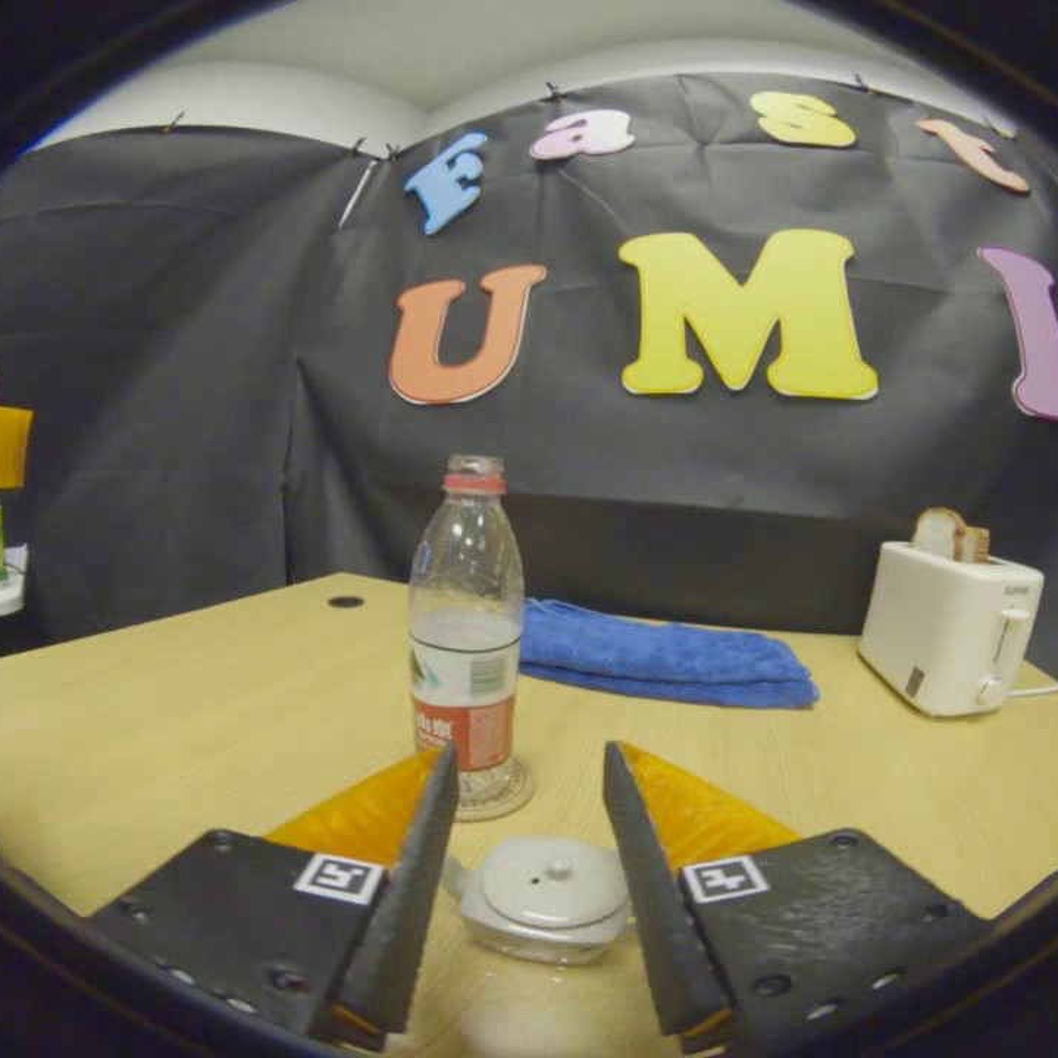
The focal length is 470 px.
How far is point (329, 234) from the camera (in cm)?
90.6
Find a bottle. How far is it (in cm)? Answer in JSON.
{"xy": [463, 578], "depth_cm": 21.6}
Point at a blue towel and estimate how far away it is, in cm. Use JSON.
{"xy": [600, 651], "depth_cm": 46.0}
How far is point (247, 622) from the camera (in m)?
0.539
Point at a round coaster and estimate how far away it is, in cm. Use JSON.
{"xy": [515, 795], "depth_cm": 25.3}
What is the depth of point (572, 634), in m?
0.502
